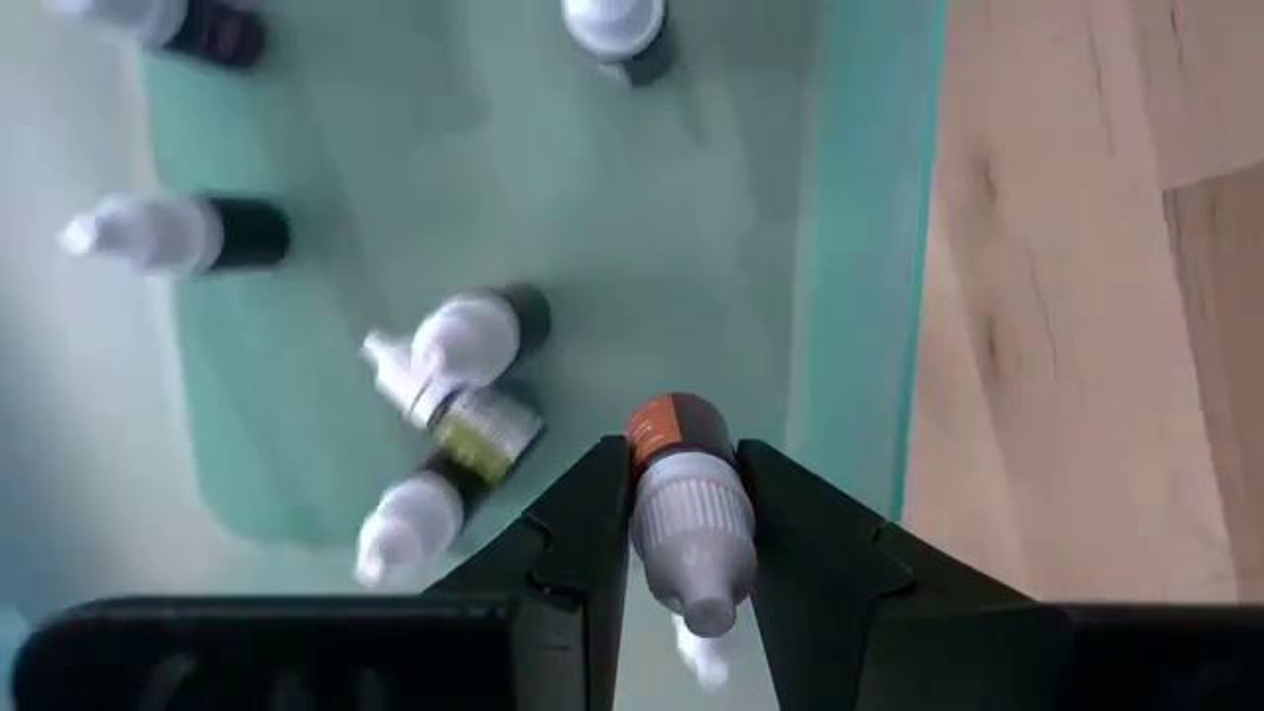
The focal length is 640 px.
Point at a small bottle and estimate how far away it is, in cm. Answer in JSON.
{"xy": [182, 236], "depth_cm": 13.7}
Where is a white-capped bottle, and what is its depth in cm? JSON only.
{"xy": [638, 36], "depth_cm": 13.7}
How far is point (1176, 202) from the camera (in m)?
0.133
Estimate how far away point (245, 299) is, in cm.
16.6
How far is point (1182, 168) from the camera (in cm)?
13.2
